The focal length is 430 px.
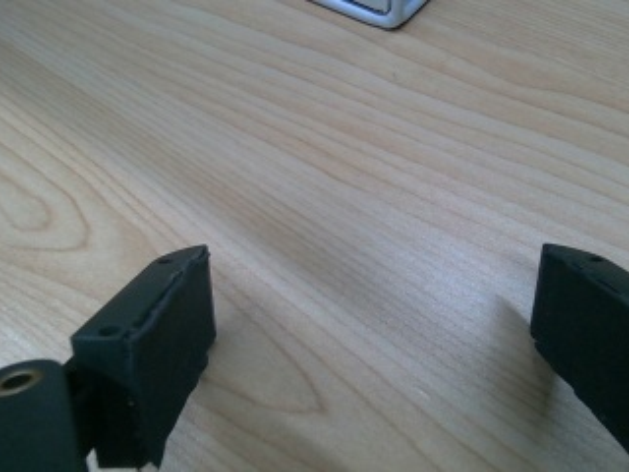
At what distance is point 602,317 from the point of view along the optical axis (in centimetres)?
7.1

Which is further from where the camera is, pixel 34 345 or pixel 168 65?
pixel 168 65

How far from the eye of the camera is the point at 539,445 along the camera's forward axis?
0.104 m

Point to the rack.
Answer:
(382,8)

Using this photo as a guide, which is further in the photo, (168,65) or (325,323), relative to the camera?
(168,65)

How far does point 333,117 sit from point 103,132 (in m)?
0.086

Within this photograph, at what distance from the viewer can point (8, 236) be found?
0.142 metres

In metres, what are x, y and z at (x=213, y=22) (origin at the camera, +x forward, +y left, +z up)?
(0.194, 0.045, 0.096)

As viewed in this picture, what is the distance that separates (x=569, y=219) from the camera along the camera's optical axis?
136 mm

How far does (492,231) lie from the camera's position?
0.442 feet

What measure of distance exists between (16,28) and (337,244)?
18.1 cm

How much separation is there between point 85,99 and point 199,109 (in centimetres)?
4.7

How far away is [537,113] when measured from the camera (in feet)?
0.523

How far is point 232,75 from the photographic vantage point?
17.6 cm

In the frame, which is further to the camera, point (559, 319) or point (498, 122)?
point (498, 122)

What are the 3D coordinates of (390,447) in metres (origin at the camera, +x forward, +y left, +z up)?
(0.106, -0.019, -0.053)

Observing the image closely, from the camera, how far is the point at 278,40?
0.186m
